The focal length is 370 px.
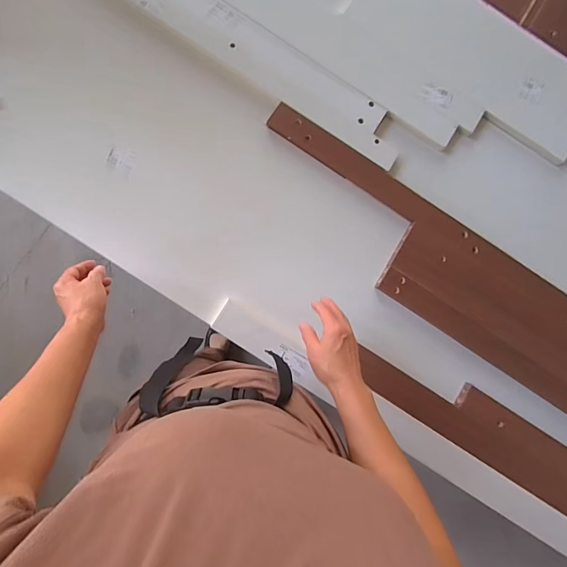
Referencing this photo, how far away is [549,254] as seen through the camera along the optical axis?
2.795 feet

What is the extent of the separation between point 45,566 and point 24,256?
56.97 inches

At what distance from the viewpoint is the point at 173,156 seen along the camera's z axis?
68.6 cm

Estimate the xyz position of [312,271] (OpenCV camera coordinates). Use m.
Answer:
(0.057, -0.028, 0.754)

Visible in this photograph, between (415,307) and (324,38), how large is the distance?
23.58 inches

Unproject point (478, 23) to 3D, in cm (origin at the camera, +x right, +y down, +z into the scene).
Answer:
(41.5, -55.6, 75.5)

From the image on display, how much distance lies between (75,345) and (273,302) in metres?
0.38

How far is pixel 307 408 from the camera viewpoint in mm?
492

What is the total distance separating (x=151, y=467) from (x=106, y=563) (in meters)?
0.06

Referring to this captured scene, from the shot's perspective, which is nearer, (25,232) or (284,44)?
(284,44)

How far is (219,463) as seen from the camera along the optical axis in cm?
26.0

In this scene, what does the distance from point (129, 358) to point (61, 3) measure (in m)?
1.13

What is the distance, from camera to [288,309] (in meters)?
0.75

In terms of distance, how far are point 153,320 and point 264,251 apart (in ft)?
2.65

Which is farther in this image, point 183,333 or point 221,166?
point 183,333

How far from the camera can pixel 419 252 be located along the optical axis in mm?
714

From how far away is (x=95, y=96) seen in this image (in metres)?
0.60

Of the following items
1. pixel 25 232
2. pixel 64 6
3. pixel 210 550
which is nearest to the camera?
pixel 210 550

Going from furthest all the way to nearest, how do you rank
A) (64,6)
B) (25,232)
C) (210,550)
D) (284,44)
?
1. (25,232)
2. (284,44)
3. (64,6)
4. (210,550)

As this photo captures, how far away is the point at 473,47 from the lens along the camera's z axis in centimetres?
76.9

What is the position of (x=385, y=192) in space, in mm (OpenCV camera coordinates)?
(195, -178, 705)

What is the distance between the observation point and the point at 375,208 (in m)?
0.71

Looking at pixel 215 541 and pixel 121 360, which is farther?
pixel 121 360
